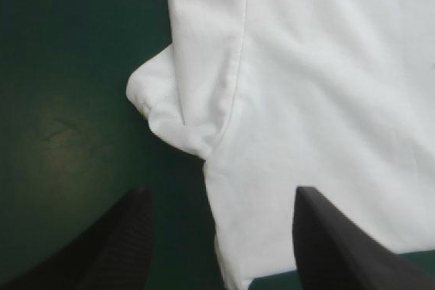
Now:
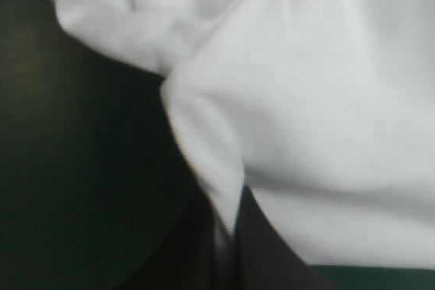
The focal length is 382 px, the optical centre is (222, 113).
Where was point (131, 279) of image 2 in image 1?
on the gripper
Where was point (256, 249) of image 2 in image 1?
on the gripper
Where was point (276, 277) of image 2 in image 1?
on the gripper
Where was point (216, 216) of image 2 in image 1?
on the gripper
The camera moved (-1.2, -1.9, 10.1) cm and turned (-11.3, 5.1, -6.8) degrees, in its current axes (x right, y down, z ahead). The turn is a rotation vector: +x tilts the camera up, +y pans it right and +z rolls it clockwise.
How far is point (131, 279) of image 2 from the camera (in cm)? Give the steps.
Match in image 1: it moves with the camera, so can't triangulate
Depth ≈ 7.0 cm
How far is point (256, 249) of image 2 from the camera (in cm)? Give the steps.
Match in image 1: it moves with the camera, so can't triangulate
Depth ≈ 8.1 cm
